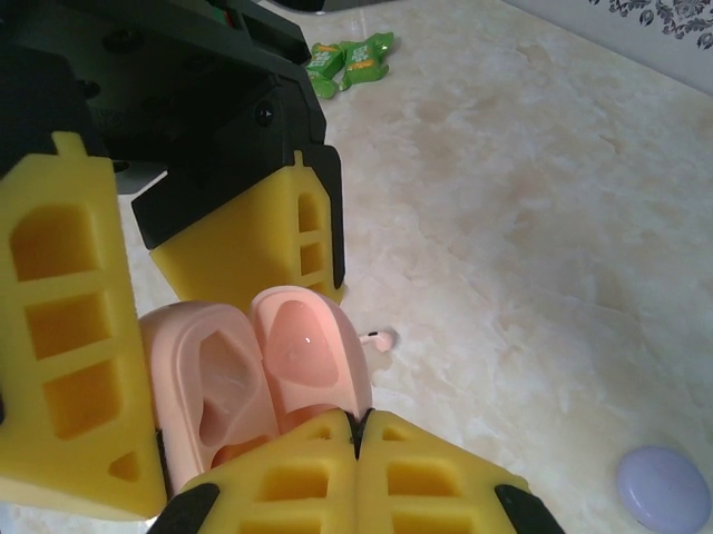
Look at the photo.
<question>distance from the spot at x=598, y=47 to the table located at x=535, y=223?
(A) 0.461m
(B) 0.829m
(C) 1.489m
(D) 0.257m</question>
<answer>D</answer>
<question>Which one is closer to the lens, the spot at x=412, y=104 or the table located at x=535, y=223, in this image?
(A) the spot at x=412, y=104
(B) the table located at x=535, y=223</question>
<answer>B</answer>
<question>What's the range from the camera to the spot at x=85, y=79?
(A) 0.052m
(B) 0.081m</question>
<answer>B</answer>
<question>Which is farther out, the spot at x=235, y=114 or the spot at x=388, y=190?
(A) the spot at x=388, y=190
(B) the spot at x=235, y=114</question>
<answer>A</answer>
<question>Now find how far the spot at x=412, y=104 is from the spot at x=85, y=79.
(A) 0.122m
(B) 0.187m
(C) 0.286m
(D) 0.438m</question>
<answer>D</answer>
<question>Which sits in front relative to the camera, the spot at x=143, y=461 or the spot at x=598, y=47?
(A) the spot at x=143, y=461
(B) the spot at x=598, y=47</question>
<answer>A</answer>
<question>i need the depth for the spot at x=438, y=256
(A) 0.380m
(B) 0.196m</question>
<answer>A</answer>
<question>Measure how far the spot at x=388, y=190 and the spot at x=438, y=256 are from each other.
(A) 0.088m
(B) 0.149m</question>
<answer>A</answer>
